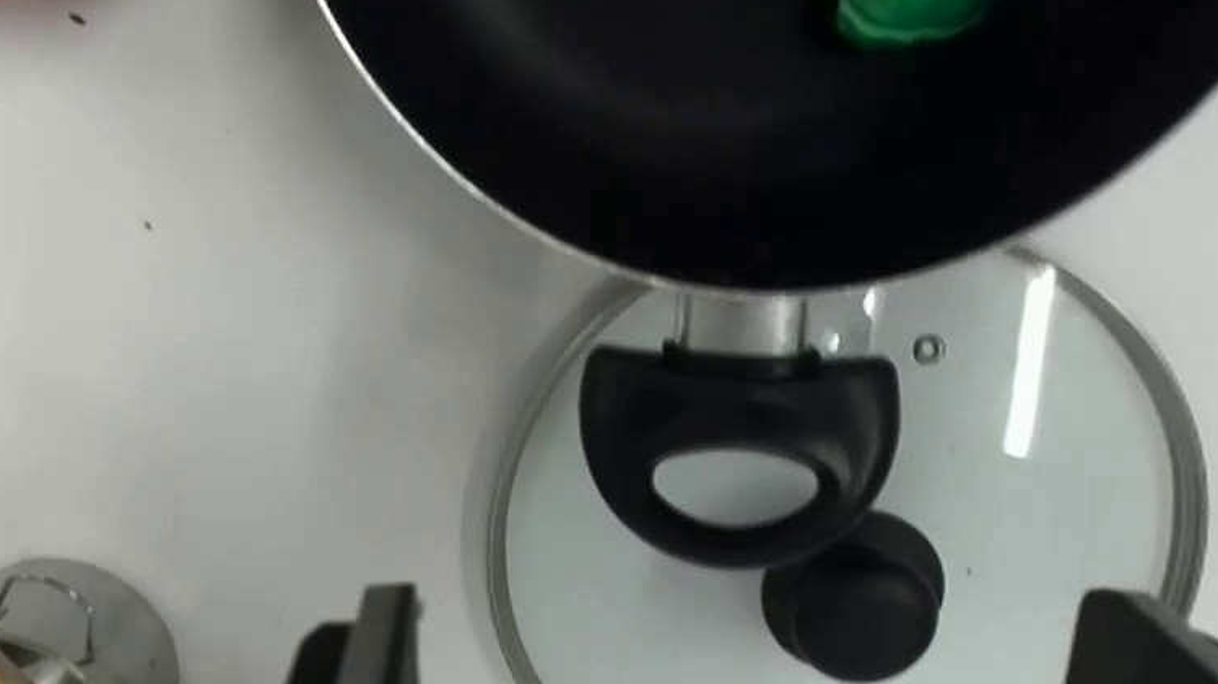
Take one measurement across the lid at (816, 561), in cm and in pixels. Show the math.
Physical span ~ 25.4 cm
Endpoints: (490, 588), (1204, 529)
Span in pixels = sqrt((1204 - 490)**2 + (588 - 529)**2) = 716 px
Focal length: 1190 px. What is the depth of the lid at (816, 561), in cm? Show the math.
Distance = focal length * physical span / span in pixels = 1190 * 25.4 / 716 = 42.2 cm
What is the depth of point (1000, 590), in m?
0.432
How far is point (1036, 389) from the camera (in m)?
0.406
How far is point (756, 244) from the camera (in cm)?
33.2
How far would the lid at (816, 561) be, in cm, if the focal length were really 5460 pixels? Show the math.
Distance = focal length * physical span / span in pixels = 5460 * 25.4 / 716 = 193.7 cm
